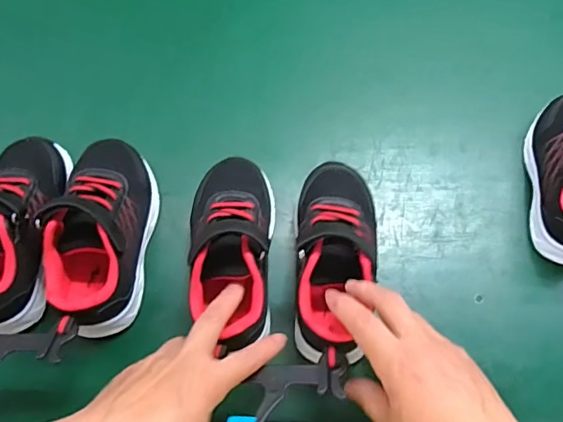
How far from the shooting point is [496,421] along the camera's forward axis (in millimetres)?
271

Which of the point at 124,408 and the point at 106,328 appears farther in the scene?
the point at 106,328

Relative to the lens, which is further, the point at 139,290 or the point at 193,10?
the point at 193,10

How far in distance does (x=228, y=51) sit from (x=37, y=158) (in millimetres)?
243

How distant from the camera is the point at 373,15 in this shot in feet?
1.897

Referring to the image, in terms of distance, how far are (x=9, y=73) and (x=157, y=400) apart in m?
0.409

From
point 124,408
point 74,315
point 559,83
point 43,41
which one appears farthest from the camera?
point 43,41

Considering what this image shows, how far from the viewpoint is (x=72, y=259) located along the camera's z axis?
40.5 centimetres

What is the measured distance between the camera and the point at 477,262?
1.418 ft

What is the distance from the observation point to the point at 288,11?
1.903 ft

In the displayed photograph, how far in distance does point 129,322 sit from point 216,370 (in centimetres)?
12.9

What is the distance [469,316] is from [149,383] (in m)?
0.267

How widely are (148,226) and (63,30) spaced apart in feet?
0.959

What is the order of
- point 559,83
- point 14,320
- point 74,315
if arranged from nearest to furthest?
point 74,315, point 14,320, point 559,83

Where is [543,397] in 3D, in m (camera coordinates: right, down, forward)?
(0.210, 0.150, 0.385)

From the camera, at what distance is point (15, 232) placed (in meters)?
0.380

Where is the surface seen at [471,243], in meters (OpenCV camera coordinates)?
(0.172, 0.030, 0.439)

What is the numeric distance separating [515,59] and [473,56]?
0.142ft

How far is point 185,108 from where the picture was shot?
1.734 feet

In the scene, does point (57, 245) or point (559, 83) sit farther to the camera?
point (559, 83)

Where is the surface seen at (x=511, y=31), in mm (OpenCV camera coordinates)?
(259, -202, 542)

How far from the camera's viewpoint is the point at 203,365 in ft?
1.020

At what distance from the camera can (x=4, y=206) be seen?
0.376 meters
